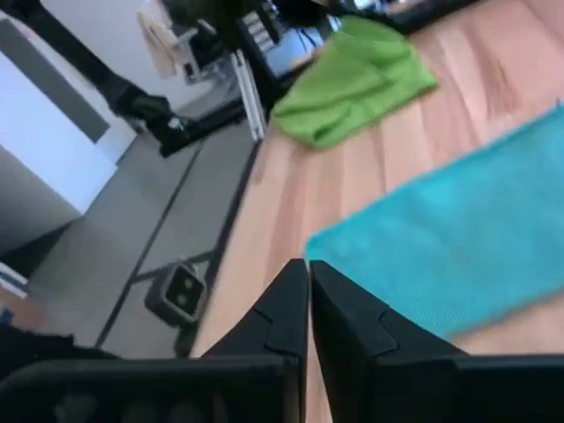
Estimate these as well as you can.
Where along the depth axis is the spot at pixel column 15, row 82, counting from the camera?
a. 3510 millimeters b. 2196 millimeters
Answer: a
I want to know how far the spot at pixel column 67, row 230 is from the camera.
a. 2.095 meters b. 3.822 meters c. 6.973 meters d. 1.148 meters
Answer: b
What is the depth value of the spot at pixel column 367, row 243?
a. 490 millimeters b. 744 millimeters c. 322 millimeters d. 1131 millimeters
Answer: c
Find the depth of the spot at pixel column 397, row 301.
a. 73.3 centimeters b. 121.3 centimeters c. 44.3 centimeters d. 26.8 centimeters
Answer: d
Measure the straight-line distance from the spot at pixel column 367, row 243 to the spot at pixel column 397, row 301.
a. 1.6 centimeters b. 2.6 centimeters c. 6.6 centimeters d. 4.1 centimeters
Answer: c
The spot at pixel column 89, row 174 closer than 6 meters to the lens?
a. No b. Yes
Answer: b
